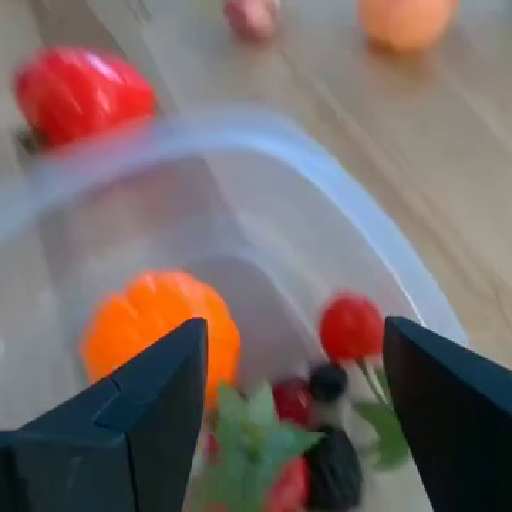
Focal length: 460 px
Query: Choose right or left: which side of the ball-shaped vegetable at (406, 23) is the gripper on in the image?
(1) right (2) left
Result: 2
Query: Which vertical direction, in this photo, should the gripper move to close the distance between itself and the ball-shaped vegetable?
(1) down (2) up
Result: 2
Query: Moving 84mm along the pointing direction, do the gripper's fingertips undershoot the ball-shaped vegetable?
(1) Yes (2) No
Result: 1
